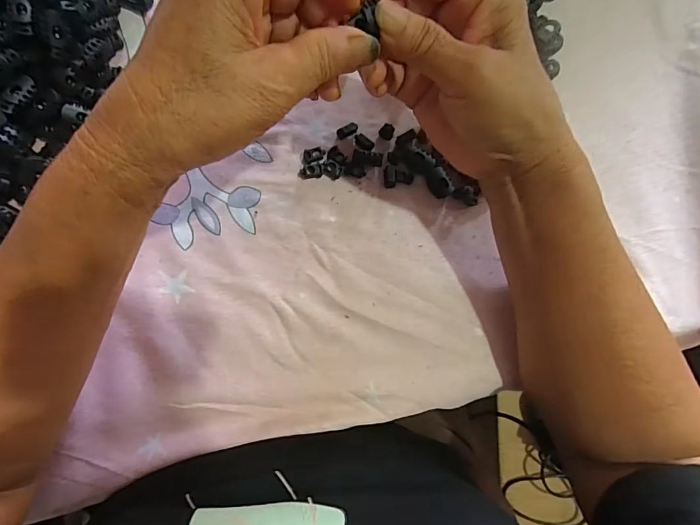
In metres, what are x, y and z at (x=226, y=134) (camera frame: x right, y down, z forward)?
(-0.052, -0.053, 0.161)

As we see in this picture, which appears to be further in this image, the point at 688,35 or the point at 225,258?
the point at 688,35

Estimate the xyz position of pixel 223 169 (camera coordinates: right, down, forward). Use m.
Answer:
(-0.094, -0.069, 0.285)

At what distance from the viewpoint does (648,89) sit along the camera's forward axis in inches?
13.06

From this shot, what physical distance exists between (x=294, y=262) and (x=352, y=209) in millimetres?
59

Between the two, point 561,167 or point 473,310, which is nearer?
point 561,167

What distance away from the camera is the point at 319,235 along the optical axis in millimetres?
291

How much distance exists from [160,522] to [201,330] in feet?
0.38

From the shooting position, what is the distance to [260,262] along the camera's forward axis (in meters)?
0.28

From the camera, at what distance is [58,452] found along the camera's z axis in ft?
0.82

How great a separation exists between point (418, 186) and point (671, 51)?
0.23m

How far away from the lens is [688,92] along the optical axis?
33.1 centimetres

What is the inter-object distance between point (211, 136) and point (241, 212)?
12.9 centimetres

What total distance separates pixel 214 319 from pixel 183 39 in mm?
186

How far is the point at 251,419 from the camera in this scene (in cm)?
27.5

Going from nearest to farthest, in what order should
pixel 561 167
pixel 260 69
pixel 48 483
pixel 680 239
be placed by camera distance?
1. pixel 260 69
2. pixel 561 167
3. pixel 48 483
4. pixel 680 239

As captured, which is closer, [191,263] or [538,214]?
[538,214]

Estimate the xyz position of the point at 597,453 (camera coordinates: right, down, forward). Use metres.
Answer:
(0.155, 0.120, 0.269)

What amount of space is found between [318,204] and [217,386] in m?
0.15

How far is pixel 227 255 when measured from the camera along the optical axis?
0.28 m

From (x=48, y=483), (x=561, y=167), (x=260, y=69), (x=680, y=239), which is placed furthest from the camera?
(x=680, y=239)

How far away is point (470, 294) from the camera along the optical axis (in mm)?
302

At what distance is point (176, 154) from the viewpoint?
0.512ft
